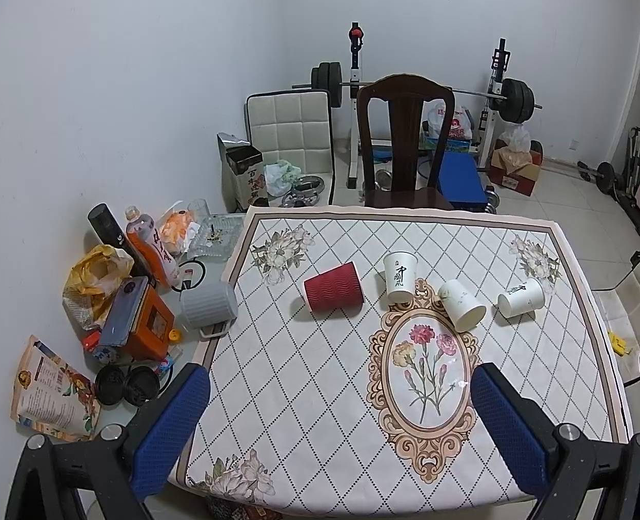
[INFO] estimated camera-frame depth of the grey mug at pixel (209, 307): 58 centimeters.
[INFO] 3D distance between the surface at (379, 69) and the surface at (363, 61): 13 centimeters.
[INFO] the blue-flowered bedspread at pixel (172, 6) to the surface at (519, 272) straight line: Blue-flowered bedspread not found.
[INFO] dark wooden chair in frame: Yes.
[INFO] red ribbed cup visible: Yes.
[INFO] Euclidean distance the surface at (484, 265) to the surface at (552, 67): 229 centimeters.
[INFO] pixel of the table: (317, 417)
